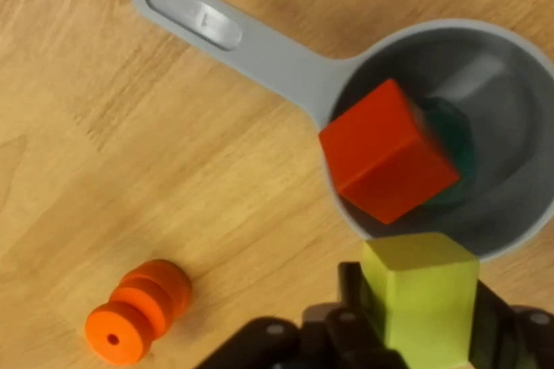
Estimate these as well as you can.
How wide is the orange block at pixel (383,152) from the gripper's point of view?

0.033 m

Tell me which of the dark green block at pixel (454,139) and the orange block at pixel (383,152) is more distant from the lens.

the dark green block

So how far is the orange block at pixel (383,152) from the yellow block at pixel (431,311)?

0.051 m

